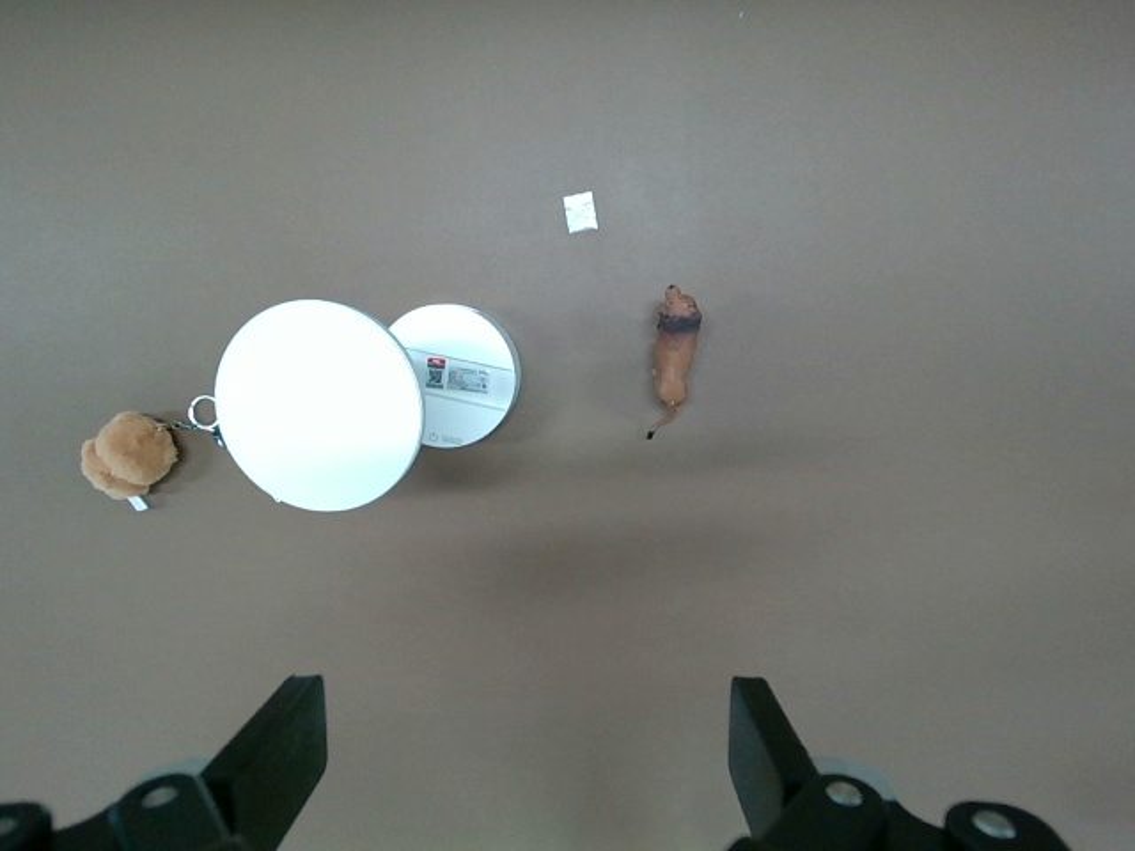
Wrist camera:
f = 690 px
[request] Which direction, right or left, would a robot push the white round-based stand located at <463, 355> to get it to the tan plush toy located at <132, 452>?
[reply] left
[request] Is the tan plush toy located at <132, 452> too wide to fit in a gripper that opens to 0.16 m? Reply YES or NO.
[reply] NO
